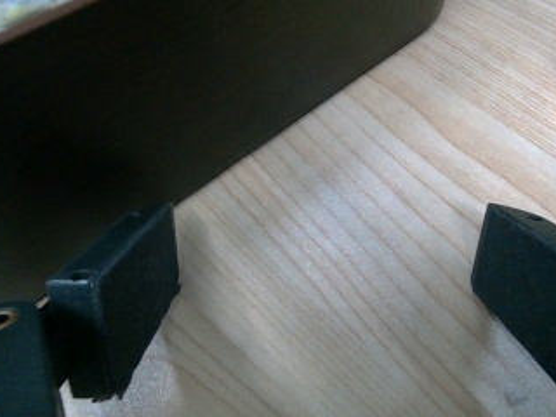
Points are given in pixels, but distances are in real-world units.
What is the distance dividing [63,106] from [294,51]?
58 mm

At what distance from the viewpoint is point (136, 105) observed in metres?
0.08

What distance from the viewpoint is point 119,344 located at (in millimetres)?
64

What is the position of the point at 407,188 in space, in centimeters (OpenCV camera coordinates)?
(3.9, -0.6, 11.3)

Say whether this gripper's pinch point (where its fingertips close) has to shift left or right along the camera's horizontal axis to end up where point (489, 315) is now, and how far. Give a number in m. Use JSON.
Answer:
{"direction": "right", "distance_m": 0.042}

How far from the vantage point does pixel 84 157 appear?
0.253 feet

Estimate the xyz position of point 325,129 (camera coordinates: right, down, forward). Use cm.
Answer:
(1.6, -2.6, 12.5)

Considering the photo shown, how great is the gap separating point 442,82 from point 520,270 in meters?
0.08

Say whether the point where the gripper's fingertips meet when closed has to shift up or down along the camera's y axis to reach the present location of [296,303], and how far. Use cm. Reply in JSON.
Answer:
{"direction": "down", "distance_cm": 1.8}

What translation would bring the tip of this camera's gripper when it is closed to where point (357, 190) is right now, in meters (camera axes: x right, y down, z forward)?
(0.012, -0.012, 0.002)

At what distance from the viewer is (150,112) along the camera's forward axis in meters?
0.08

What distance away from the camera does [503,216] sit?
0.08 m

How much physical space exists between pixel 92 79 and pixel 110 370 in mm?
50

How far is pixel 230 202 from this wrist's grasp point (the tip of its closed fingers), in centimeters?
2.7

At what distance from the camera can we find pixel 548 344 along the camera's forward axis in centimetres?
6.7

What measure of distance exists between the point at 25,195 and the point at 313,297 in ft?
0.23

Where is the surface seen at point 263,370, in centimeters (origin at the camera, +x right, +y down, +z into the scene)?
(-0.4, 3.9, 9.1)

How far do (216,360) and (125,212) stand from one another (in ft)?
0.14

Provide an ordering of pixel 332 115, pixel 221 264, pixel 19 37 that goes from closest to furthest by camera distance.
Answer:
pixel 19 37
pixel 221 264
pixel 332 115

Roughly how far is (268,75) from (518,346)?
3.67 inches

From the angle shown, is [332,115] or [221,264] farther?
[332,115]

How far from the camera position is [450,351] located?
0.09 m

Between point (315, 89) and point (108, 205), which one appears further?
point (315, 89)

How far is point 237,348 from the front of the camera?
9.4 centimetres

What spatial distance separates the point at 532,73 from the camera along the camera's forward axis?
13.3cm

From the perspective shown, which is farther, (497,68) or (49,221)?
(497,68)

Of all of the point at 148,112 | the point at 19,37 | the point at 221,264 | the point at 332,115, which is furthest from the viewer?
the point at 332,115
